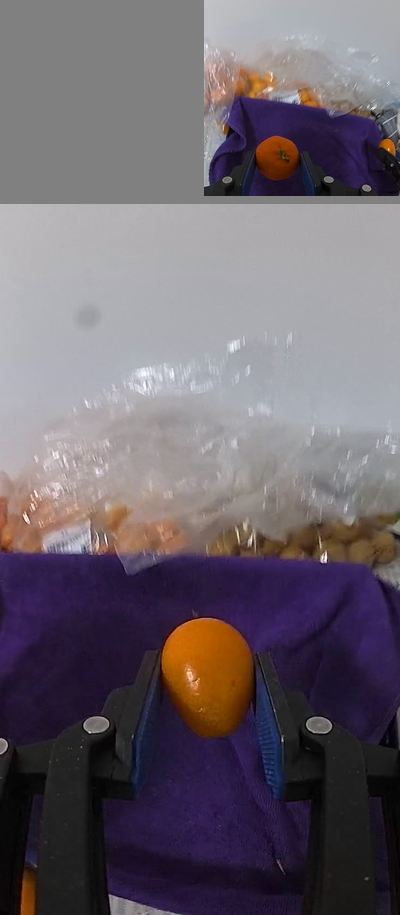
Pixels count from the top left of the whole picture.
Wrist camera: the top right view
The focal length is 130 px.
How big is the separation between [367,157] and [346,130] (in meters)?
0.08

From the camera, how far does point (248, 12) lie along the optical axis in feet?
0.69

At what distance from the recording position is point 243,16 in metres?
0.21

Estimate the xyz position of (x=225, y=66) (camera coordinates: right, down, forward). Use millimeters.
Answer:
(-125, -59, 193)

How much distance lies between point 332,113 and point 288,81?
10.4cm

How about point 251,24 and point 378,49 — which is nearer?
point 251,24

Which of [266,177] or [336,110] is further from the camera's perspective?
[336,110]

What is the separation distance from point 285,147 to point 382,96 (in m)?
0.29

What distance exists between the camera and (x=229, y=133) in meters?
0.15

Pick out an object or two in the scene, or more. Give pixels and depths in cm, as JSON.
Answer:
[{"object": "green stem", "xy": [282, 156], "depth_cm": 9.9}, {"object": "purple towel", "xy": [322, 144], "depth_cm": 23.2}]

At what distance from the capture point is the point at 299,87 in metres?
0.26

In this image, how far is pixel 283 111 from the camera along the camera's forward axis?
0.23 m

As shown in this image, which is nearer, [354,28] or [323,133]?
[323,133]

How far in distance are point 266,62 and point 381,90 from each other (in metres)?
0.28

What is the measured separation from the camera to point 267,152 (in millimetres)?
99

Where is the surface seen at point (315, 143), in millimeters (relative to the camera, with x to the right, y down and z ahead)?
(27, 81, 228)

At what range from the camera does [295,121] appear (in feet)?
0.78

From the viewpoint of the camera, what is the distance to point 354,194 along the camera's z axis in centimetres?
6.4
